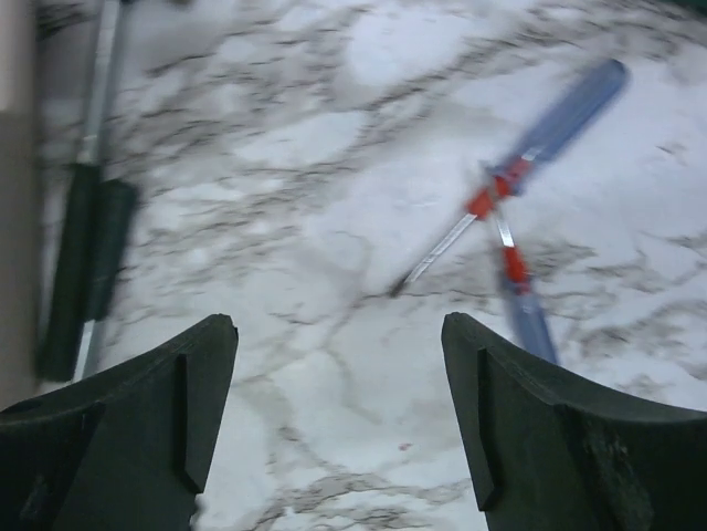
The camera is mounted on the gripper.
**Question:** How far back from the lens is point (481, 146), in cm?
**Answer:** 23.5 cm

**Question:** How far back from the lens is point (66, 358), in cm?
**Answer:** 24.8 cm

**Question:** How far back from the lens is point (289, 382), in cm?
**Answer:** 25.6 cm

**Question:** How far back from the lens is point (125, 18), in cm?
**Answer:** 23.6 cm

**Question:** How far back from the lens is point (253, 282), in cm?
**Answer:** 25.1 cm

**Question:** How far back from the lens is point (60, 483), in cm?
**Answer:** 6.2 cm

